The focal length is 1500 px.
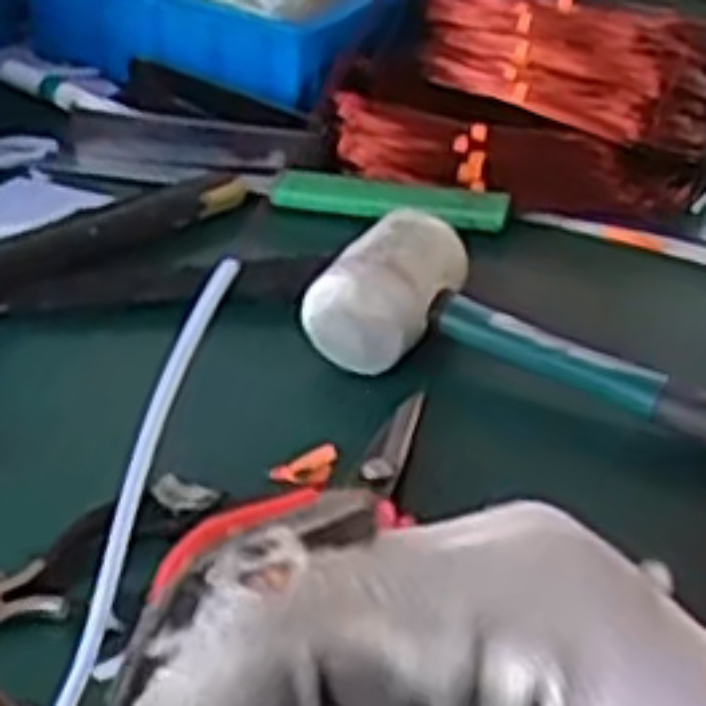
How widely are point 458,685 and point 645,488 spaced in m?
0.417

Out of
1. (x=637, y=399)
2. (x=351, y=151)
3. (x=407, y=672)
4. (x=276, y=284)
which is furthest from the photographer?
(x=351, y=151)

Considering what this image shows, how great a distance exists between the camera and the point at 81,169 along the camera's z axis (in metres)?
0.756

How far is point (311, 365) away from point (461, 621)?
0.433 metres

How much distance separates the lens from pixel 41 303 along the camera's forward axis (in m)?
0.640

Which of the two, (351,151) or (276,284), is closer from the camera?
(276,284)

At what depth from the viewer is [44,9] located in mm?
826

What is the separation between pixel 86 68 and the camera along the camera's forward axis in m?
0.826

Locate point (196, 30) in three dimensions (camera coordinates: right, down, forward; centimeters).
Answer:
(-8.1, -16.7, 78.3)

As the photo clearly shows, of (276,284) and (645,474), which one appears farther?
(276,284)

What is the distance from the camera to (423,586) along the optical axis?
0.199 m

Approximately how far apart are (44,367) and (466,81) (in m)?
0.267

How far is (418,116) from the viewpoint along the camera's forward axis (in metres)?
0.747

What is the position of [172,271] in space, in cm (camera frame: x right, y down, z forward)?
(-7.8, -3.6, 66.4)

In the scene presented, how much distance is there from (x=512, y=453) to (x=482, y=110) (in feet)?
0.693

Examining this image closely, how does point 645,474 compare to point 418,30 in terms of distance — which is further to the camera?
point 418,30

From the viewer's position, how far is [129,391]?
0.646 m

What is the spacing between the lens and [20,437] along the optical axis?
0.640 meters

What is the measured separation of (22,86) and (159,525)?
359mm

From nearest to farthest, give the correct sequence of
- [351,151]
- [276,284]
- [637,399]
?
[637,399]
[276,284]
[351,151]

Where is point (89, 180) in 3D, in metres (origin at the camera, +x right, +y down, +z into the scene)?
(-0.130, -0.086, 0.754)

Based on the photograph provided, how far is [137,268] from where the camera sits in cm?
66.2

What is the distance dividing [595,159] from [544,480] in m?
0.203
